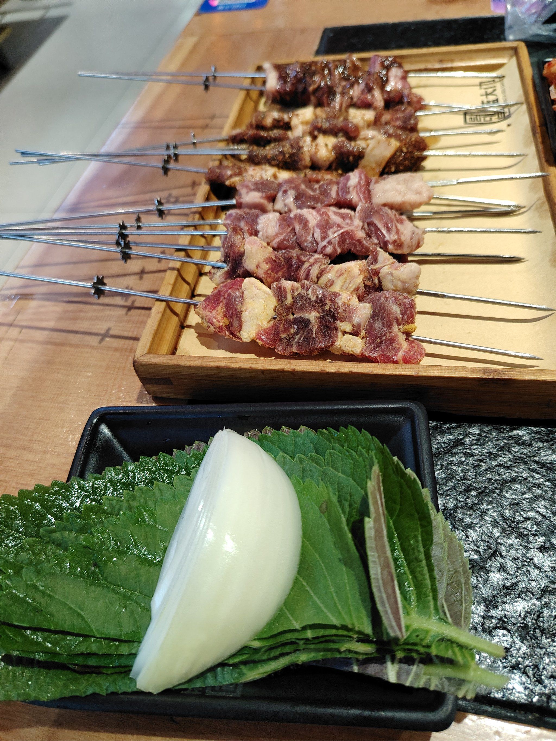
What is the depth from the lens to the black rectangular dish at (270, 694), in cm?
22.5
